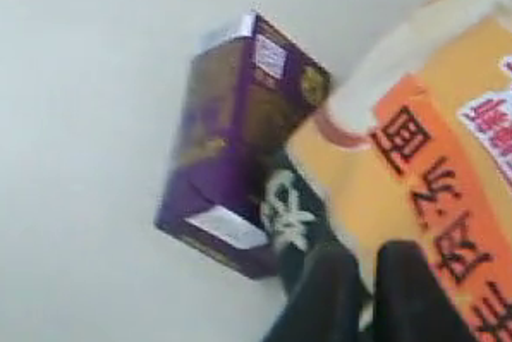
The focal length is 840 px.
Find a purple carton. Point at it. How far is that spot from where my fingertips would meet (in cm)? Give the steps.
Where the fingertips would meet: pixel (366, 301), depth ≈ 12.0 cm
Purple carton: pixel (253, 90), depth ≈ 30.9 cm
Ahead = object depth − fingertip depth = 30.9 − 12.0 = 18.9 cm
Right of the fingertips ≈ -4.2 cm
Down from the fingertips ≈ -2.7 cm
Straight-line distance = √(ahead² + right² + down²) = √(18.9² + (-4.2)² + (-2.7)²) = 19.5 cm
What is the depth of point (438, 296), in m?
0.100
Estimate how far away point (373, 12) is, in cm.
36.4
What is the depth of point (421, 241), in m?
0.208
